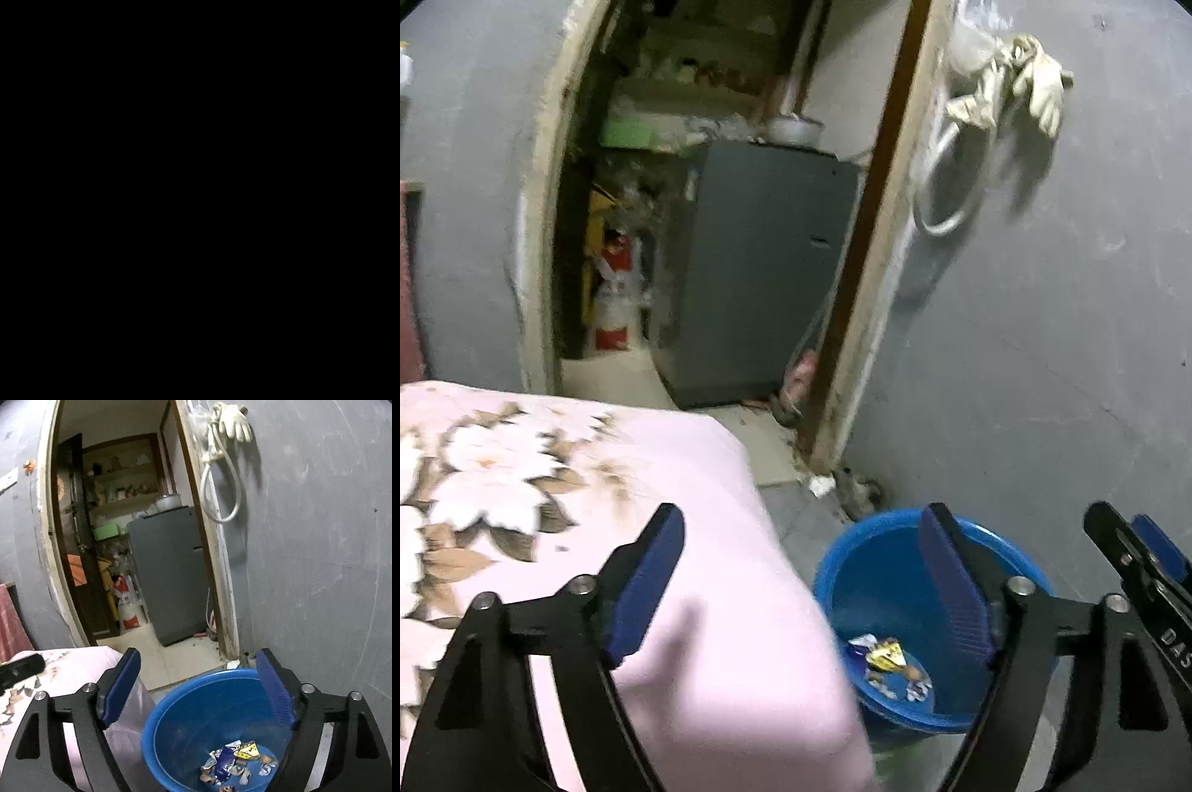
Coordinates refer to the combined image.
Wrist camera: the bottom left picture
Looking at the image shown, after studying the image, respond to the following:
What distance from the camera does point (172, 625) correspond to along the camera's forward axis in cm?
120.6

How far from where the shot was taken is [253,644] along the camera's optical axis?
3.090ft

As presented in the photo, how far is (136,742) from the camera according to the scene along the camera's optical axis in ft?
0.67

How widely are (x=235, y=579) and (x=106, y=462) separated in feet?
6.35

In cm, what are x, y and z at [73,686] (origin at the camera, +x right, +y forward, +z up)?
(-19.3, 21.7, -14.0)

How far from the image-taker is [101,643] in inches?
56.39

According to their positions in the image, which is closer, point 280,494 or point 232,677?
point 232,677

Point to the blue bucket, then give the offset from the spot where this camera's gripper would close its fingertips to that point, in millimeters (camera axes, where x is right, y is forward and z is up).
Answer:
[186, 714], offset (-21, 190, -196)

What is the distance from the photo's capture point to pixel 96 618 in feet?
4.72

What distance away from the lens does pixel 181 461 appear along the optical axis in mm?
1227

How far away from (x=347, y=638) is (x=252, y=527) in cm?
53.2

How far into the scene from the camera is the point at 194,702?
331mm

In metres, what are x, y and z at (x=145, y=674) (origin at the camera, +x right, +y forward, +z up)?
(-0.296, 0.996, -0.461)

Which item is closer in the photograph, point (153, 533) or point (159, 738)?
point (159, 738)

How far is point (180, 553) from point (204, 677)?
872 mm

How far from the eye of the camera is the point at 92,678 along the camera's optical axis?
0.25 m

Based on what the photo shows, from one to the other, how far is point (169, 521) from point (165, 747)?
107.0 centimetres

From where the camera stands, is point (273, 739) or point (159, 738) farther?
point (273, 739)
